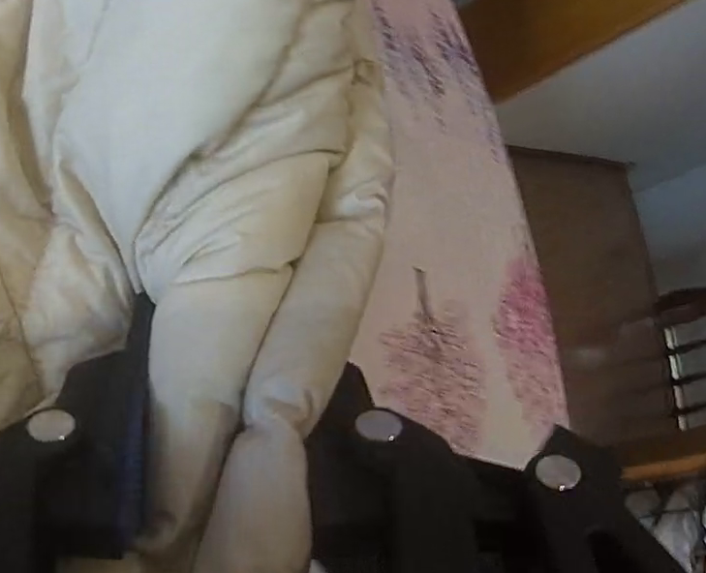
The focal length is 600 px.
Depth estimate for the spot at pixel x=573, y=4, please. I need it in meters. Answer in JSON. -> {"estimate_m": 1.196}
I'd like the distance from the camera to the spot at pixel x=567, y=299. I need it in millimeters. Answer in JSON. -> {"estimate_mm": 2220}
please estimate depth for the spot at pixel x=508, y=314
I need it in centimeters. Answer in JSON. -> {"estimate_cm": 52.8}
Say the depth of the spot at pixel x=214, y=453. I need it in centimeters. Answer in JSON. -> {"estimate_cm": 7.7}
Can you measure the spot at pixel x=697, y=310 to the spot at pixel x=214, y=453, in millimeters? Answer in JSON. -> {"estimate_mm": 3591}
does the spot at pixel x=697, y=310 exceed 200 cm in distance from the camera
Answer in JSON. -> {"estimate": true}
